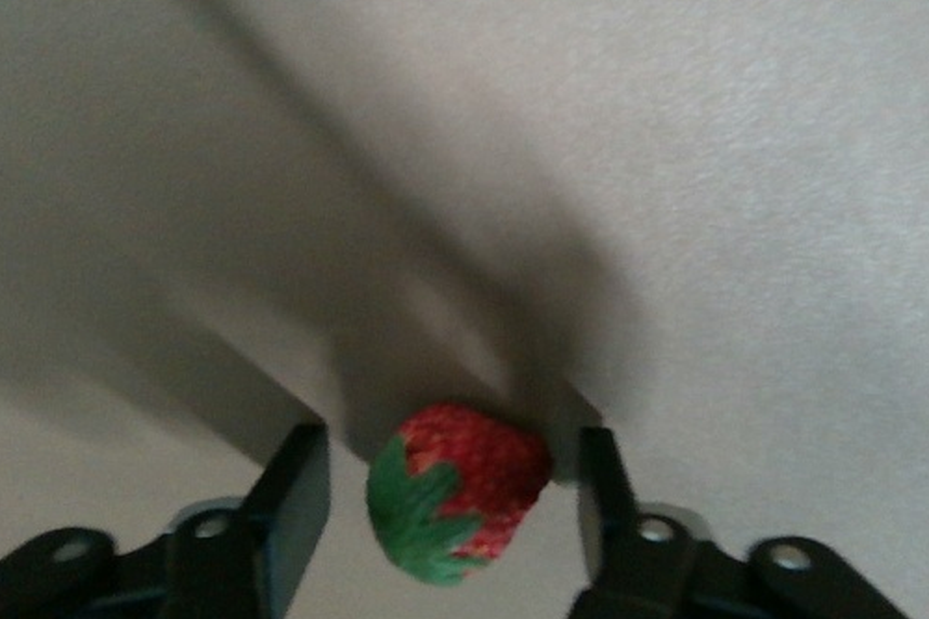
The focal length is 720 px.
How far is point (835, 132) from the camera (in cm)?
12.7
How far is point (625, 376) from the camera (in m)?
0.145
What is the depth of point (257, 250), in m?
0.132
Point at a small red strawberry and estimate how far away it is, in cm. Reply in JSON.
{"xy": [454, 480], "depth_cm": 13.1}
